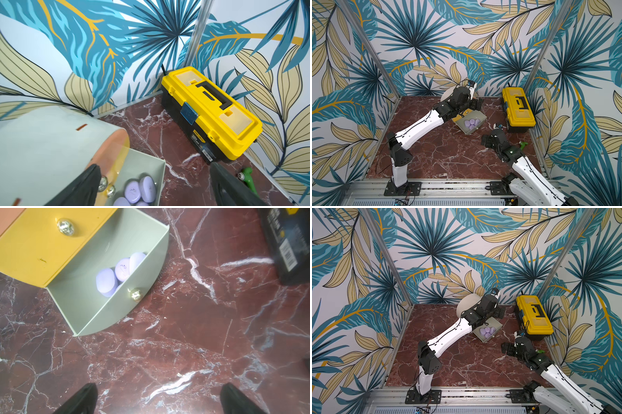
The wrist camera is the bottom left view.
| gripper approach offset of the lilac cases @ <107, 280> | 21.0 cm |
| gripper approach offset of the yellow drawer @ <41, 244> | 15.8 cm |
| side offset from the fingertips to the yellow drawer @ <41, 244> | 17.8 cm to the left |
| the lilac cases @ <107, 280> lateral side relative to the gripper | left |
